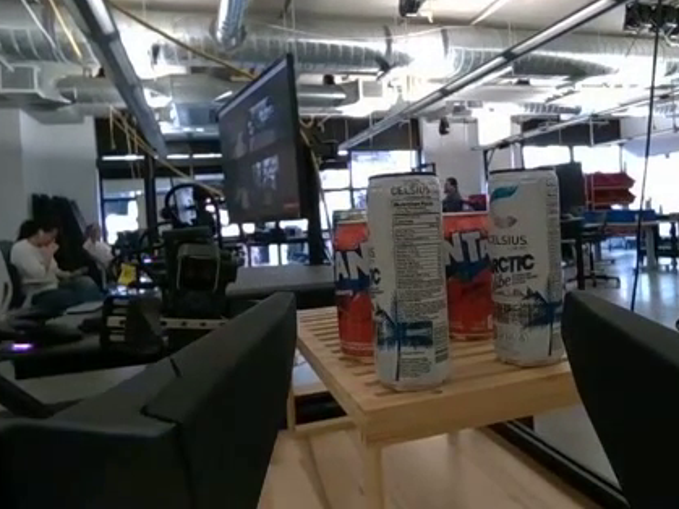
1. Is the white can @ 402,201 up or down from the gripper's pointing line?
You'd move down.
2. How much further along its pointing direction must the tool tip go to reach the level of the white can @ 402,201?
The white can @ 402,201: 25.8 cm.
